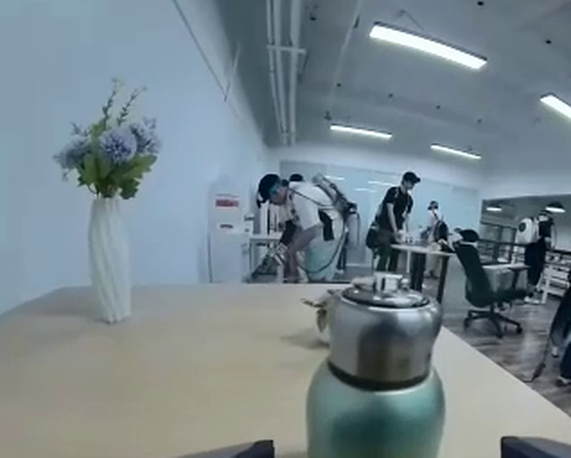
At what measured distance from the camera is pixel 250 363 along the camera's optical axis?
0.328 meters

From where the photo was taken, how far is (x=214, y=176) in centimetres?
288.2

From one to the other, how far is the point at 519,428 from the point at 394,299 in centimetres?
21.6

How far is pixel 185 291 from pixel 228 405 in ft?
1.678

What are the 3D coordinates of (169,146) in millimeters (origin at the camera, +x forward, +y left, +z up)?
(1843, 742, 532)

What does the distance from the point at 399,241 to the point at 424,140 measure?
3.266 metres

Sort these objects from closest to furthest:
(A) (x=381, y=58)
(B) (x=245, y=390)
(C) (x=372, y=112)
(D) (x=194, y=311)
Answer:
(B) (x=245, y=390) < (D) (x=194, y=311) < (A) (x=381, y=58) < (C) (x=372, y=112)

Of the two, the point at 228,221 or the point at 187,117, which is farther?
the point at 228,221

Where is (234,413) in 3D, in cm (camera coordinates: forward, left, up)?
(23.0, 6.1, -16.8)

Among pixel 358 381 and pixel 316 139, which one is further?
pixel 316 139

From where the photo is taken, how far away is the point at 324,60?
14.980 ft

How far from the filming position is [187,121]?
209.5 cm

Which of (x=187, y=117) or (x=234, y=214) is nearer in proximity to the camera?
(x=187, y=117)

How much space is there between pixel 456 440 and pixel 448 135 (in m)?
6.585

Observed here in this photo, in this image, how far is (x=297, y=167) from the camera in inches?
253.99

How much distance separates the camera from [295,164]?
6.465 meters

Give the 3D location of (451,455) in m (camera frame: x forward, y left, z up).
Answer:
(0.134, -0.118, -0.176)

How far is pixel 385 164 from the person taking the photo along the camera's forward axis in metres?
5.843

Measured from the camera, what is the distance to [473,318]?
246.2 centimetres

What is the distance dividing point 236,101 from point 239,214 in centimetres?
154.6

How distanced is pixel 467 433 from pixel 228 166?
11.337 feet

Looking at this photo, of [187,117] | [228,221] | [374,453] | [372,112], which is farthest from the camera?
[372,112]

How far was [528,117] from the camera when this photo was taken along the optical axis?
12.739ft
